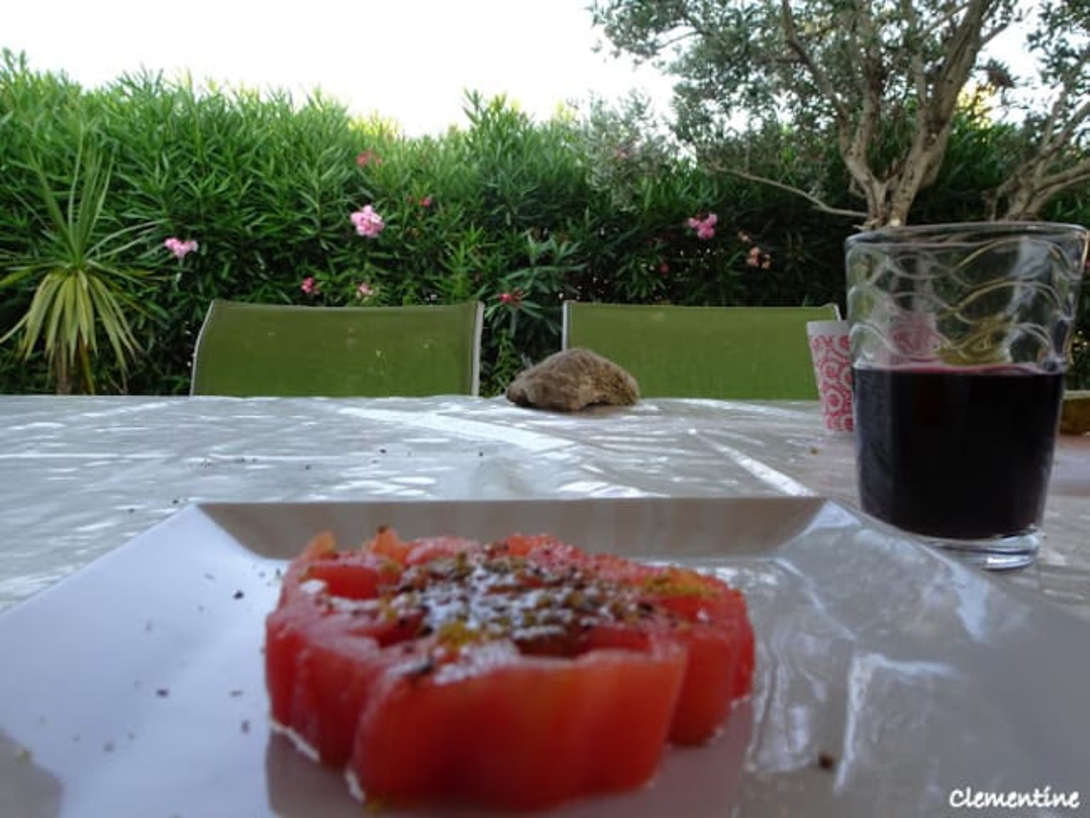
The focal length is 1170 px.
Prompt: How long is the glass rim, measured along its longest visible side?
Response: 7.9 cm.

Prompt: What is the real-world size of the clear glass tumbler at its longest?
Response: 10.7 cm.

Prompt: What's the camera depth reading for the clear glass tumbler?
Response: 37.8 cm.

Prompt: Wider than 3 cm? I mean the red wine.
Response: Yes.

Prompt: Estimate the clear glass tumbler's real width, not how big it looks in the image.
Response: 6.8 cm.

